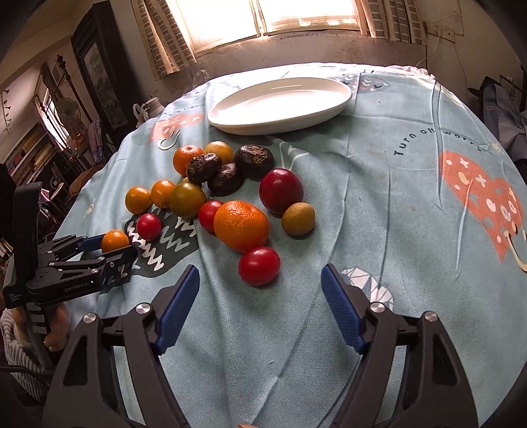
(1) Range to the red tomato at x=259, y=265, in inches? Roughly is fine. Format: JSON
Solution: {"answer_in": 5}
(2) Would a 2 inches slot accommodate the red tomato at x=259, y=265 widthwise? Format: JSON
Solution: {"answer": true}
